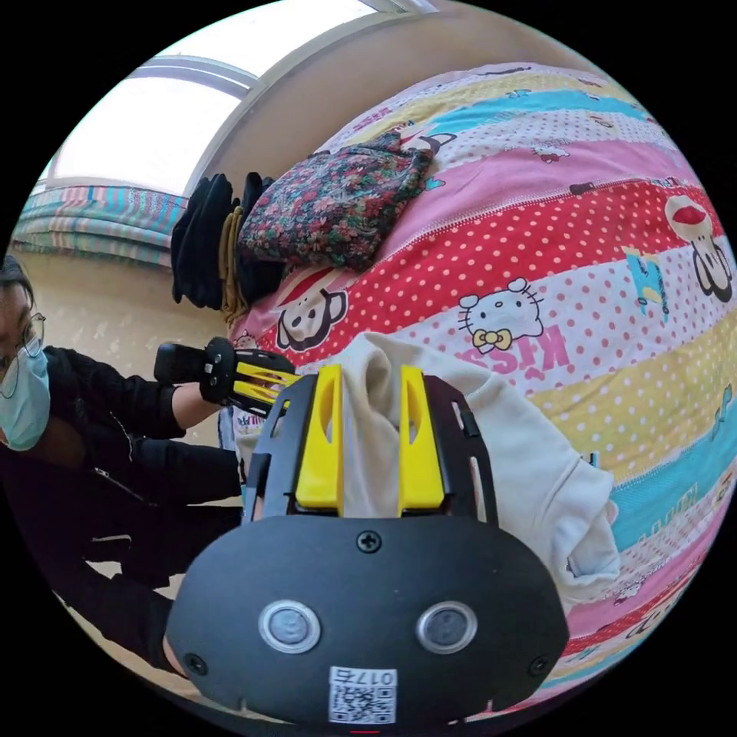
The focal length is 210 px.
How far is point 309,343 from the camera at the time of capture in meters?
0.355

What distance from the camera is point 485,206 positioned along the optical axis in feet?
0.636

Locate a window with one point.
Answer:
[153,130]

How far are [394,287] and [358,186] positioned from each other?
0.194 m

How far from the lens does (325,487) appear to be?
6.3cm

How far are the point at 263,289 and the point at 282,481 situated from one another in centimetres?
51.5

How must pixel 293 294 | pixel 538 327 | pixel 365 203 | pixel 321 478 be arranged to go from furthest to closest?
pixel 293 294, pixel 365 203, pixel 538 327, pixel 321 478

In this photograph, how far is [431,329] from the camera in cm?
22.8

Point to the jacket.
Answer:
(529, 467)

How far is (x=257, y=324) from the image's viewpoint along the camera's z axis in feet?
1.573

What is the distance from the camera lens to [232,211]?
0.401m

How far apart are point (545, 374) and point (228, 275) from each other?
667mm

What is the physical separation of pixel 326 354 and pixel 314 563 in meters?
0.304

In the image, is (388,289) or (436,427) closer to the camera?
(436,427)

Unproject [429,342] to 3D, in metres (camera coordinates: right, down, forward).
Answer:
(0.066, -0.035, 0.227)

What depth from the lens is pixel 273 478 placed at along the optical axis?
0.209 ft

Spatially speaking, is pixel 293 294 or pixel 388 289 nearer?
pixel 388 289

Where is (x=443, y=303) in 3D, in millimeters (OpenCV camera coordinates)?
(82, -79, 221)

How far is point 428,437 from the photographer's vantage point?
0.256 ft
